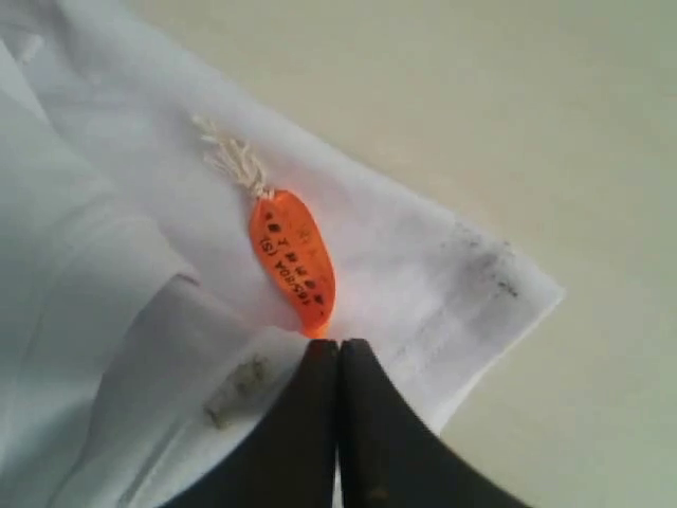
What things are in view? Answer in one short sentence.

A white cloth with dark smudges, an orange tag with a pale string tuft, and a black gripper are in view over a pale surface.

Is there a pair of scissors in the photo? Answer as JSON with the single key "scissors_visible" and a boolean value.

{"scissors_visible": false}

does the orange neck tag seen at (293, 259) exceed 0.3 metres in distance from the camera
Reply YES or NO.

NO.

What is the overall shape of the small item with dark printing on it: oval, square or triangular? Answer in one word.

Oval

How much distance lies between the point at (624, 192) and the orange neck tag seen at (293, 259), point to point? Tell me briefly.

Looks like 0.107 metres.

